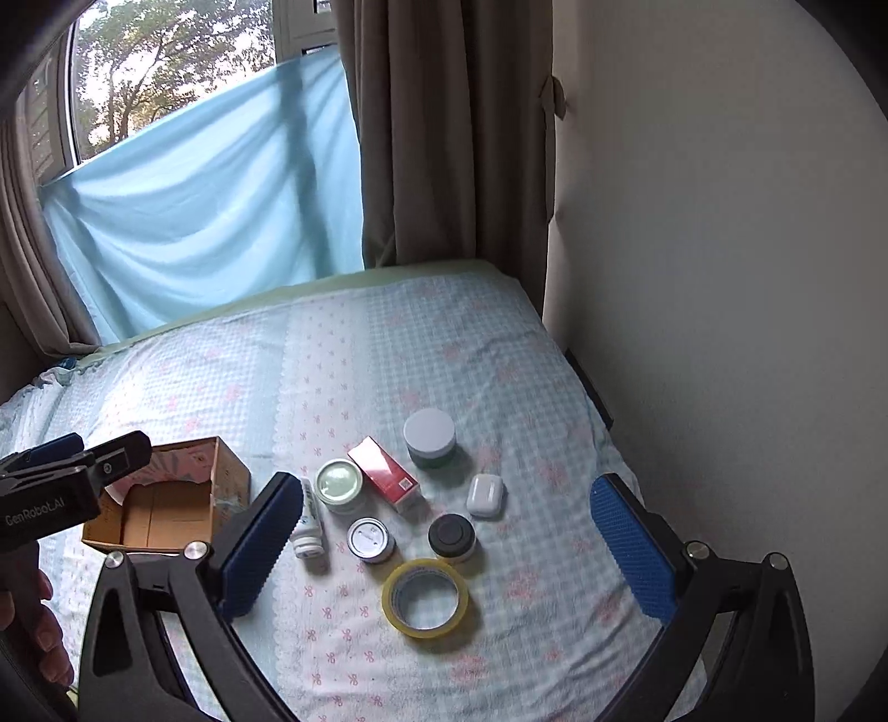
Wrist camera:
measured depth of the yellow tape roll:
34.2 centimetres.
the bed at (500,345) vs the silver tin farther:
The bed.
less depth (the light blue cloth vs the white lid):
The white lid.
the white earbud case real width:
4.8 centimetres.
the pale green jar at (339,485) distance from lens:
40.9 centimetres.
